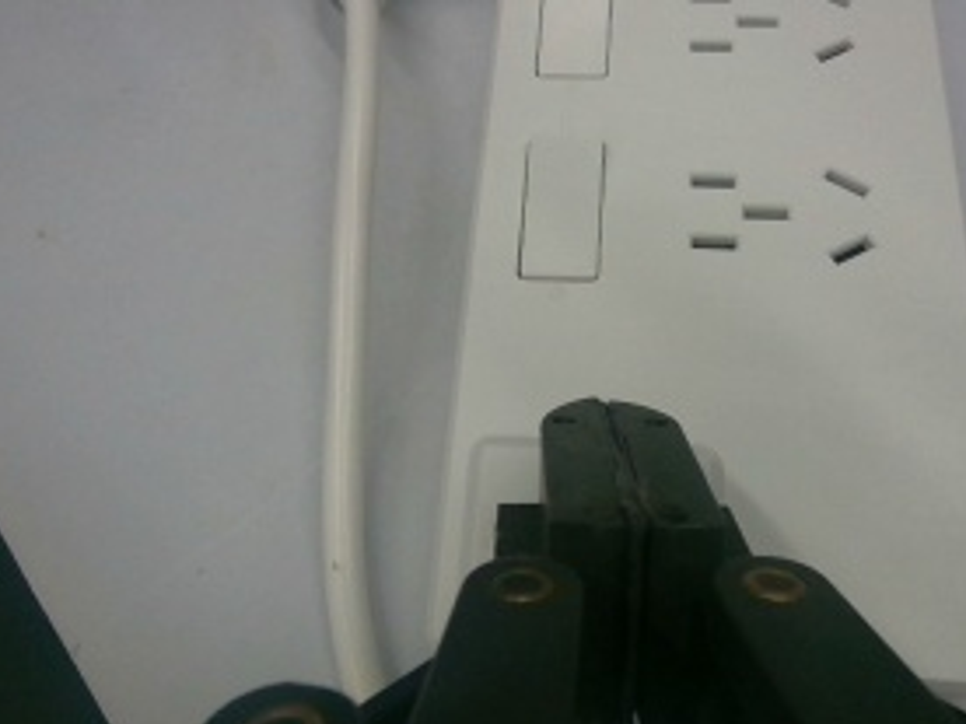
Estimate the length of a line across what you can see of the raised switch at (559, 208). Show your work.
Physical span ≈ 1.3 cm
Edge pixels: (524, 207), (601, 210)
Span in the image = √((601 − 524)² + (210 − 207)²) = 77 px
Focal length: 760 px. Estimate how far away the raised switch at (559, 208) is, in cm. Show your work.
Depth = focal length × physical span ÷ span in the image = 760 × 1.3 ÷ 77 = 12.8 cm
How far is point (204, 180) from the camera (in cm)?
17.1
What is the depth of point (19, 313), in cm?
16.2
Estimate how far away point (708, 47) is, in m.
0.144
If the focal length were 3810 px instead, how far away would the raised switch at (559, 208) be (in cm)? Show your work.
Depth = focal length × physical span ÷ span in the image = 3810 × 1.3 ÷ 77 = 64.3 cm
